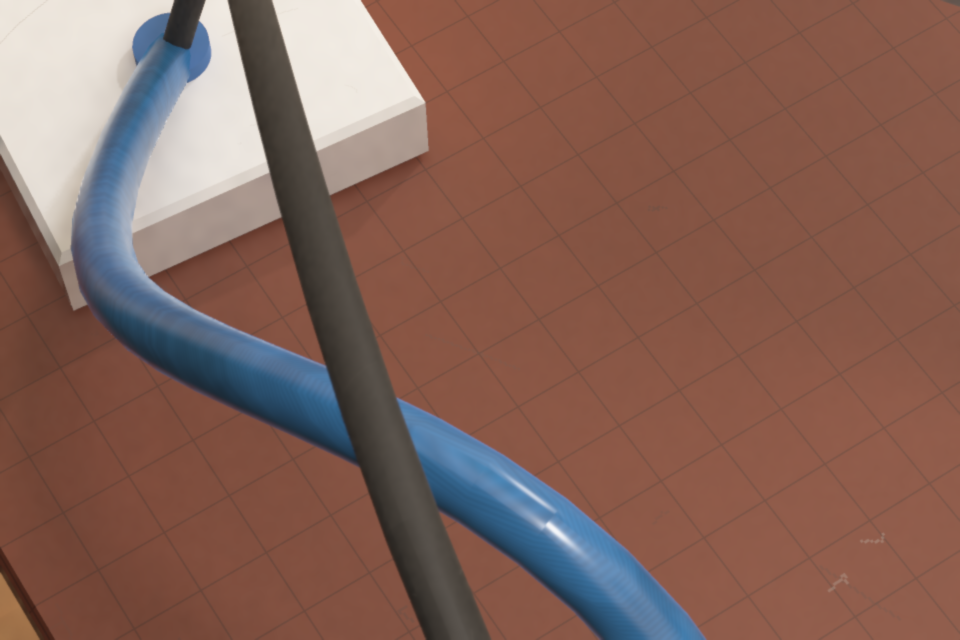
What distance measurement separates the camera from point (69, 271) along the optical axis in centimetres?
59.0

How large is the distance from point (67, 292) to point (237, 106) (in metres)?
0.064

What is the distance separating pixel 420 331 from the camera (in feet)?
1.975

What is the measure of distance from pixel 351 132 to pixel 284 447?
0.082m

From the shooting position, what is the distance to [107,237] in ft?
1.600

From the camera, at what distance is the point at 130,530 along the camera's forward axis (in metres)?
0.576

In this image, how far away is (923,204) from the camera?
618 mm

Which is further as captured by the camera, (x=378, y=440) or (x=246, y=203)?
(x=246, y=203)

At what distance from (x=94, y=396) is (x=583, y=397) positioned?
12.1 centimetres

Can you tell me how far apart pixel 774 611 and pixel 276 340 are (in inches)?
5.57

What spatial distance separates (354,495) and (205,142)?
9.7cm

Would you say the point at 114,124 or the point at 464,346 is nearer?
the point at 114,124

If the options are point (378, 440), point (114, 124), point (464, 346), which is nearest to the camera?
point (378, 440)

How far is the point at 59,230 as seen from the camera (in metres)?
0.588

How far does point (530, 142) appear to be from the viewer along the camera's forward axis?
0.630 meters

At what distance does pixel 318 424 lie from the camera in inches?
15.37

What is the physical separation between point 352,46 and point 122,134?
82 mm

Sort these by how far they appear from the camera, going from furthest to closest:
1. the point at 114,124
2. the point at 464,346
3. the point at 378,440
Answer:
the point at 464,346
the point at 114,124
the point at 378,440

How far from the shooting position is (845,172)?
0.623 m

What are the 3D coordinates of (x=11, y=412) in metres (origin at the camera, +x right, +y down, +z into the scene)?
(-0.116, 0.023, 0.593)

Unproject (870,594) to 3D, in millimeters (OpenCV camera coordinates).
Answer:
(92, 65, 565)

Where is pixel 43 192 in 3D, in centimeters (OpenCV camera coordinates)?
(-10.8, -3.2, 59.4)

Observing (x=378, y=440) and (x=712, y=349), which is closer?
(x=378, y=440)
